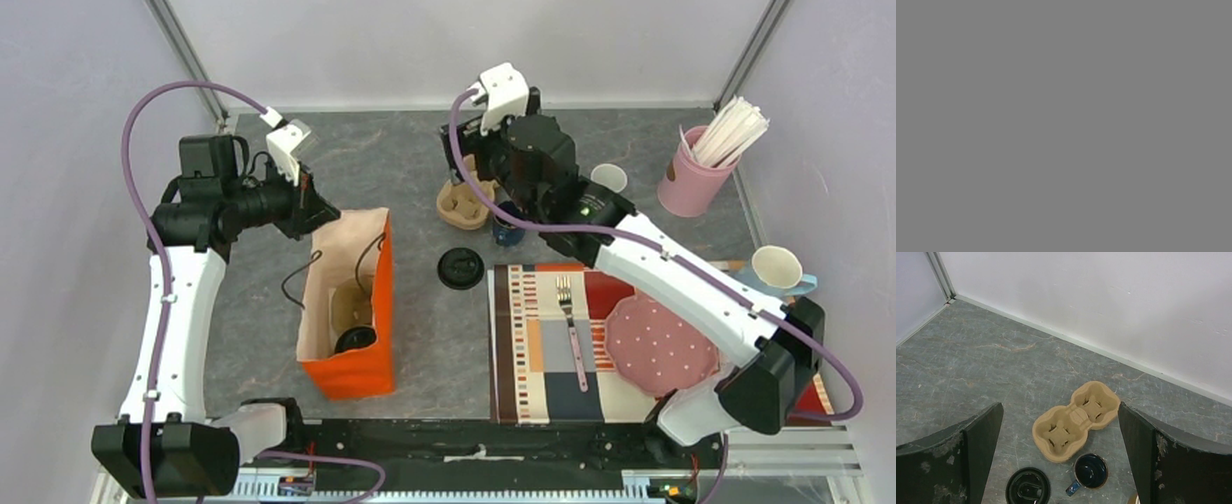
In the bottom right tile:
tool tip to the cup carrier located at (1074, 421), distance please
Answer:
Approx. 30.7 centimeters.
